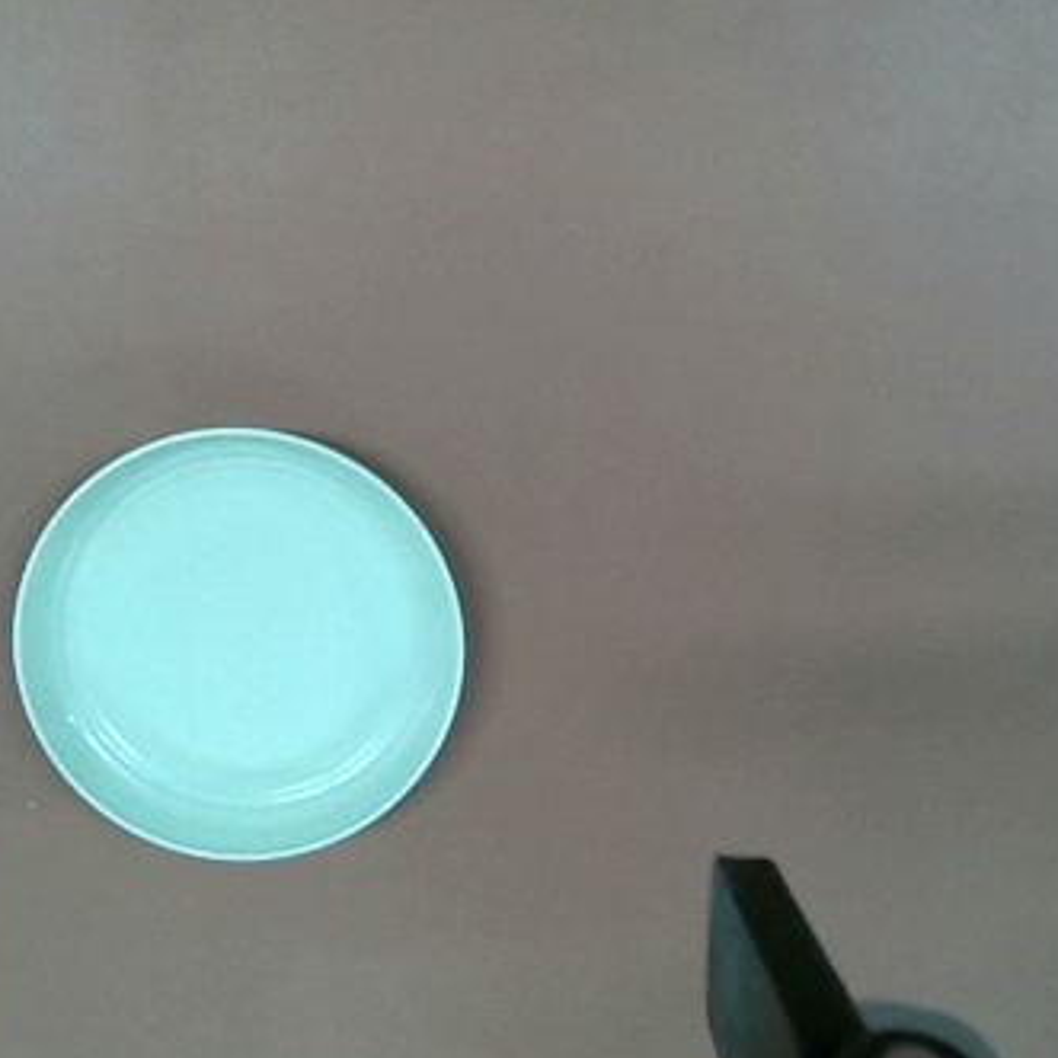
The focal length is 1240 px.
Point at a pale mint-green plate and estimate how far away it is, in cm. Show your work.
Position in the image: (234, 621)
Endpoints: (14, 644), (461, 644)
Size in the image = 461 - 14 = 447 px
Physical size ~ 19.8 cm
Depth = focal length * physical size / size in the image = 1240 * 19.8 / 447 = 54.9 cm
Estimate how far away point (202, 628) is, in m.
0.565
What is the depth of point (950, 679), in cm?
56.9
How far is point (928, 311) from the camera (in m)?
0.545
